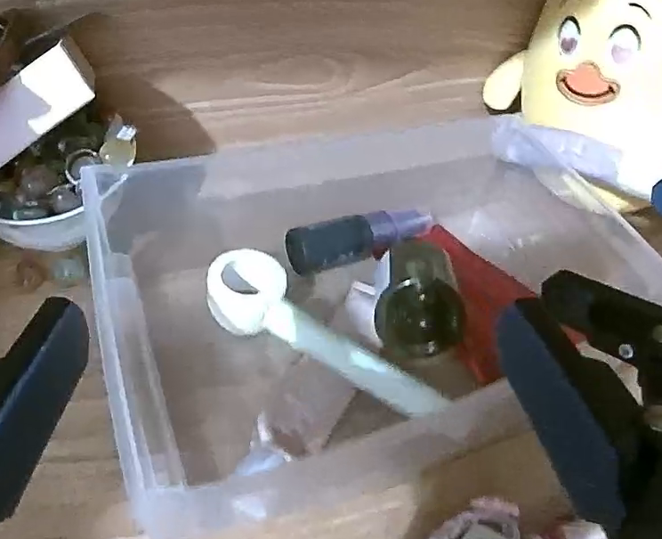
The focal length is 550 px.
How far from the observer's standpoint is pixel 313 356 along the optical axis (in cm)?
25.8

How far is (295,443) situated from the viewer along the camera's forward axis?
0.746 feet

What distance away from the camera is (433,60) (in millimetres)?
387

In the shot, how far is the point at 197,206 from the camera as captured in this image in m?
0.271

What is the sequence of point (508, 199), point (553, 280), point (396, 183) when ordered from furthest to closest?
1. point (508, 199)
2. point (396, 183)
3. point (553, 280)

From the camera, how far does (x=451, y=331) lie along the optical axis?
0.241 meters

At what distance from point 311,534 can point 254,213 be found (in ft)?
0.547

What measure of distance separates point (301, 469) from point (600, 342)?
97 mm

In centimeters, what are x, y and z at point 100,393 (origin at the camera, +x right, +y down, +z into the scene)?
(-10.9, 6.4, 24.4)

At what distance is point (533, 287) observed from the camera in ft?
1.089

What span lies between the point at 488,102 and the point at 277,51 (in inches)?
7.09

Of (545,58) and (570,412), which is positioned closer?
(570,412)

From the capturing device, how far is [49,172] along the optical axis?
24.8 centimetres

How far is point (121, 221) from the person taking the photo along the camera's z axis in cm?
25.9

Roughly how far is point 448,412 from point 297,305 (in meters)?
0.134

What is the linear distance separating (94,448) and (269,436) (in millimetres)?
82

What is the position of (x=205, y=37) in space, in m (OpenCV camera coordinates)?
(-0.078, -0.142, 0.311)

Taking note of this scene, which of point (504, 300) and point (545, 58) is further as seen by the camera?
point (545, 58)

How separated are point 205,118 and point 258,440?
0.227 m

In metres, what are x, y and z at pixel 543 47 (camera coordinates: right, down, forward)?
(0.155, -0.151, 0.347)

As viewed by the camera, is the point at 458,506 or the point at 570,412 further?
the point at 458,506

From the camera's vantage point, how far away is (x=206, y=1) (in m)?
0.294

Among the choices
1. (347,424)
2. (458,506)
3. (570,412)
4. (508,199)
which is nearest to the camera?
(570,412)
